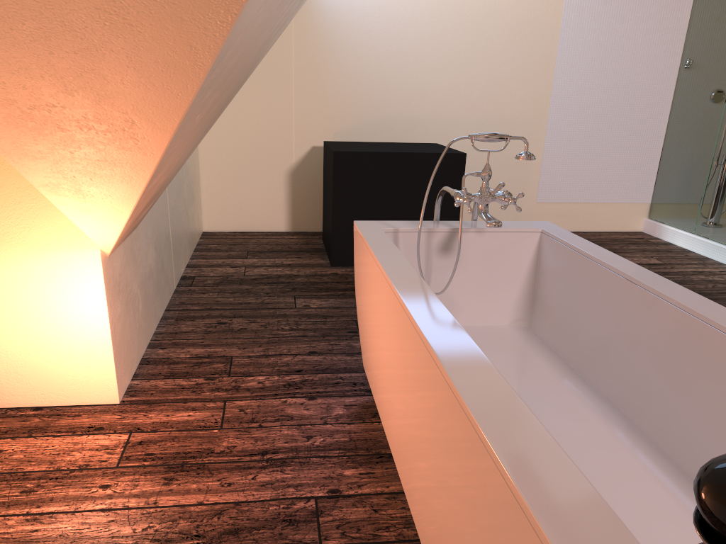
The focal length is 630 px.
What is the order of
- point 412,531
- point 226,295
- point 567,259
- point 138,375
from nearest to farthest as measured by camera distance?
point 412,531, point 567,259, point 138,375, point 226,295

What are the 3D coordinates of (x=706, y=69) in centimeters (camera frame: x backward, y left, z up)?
(-488, -267, 177)

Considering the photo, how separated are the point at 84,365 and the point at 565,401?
166 centimetres

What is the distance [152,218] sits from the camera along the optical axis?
305 cm

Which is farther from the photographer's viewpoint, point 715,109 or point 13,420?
point 715,109

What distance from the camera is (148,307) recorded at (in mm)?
2909

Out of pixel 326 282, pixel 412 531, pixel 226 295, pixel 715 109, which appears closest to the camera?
pixel 412 531

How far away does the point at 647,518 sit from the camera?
135 centimetres

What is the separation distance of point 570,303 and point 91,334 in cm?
168

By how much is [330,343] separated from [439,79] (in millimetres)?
2919

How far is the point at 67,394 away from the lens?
7.59ft

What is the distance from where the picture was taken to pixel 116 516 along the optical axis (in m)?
1.76

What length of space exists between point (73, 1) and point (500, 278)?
184 cm

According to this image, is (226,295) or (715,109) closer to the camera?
(226,295)

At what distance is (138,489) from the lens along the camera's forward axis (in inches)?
73.8

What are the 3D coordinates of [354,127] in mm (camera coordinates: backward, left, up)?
(-5033, 65, 1363)

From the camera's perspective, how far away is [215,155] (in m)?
4.96

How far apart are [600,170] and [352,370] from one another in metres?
3.72

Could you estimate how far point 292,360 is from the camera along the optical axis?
2767mm

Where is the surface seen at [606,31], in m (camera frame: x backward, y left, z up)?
(-5.04, -1.96, 2.13)

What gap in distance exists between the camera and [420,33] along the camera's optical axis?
4874 millimetres

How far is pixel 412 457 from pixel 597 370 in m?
0.76
